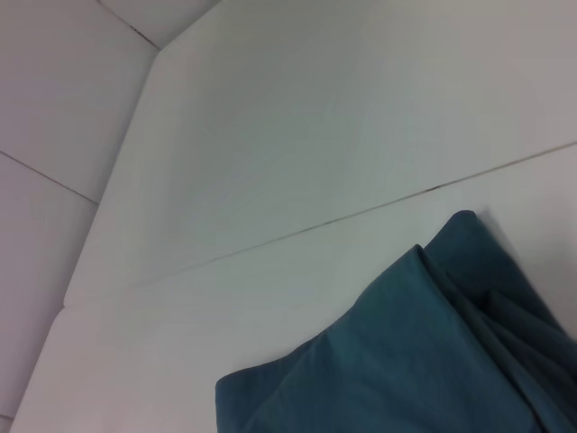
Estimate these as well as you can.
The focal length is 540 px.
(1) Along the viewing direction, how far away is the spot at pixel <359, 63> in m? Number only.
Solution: 0.600
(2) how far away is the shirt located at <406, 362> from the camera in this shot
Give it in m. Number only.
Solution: 0.369
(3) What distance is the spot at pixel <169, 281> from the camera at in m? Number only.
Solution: 0.675
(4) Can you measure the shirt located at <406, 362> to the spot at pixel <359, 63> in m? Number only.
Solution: 0.353
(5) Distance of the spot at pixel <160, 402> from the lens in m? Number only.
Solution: 0.568
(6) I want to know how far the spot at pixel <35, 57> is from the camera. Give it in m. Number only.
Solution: 0.966
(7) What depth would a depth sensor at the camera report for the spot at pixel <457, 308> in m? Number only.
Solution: 0.359
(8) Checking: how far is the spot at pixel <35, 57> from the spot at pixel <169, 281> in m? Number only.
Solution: 0.552
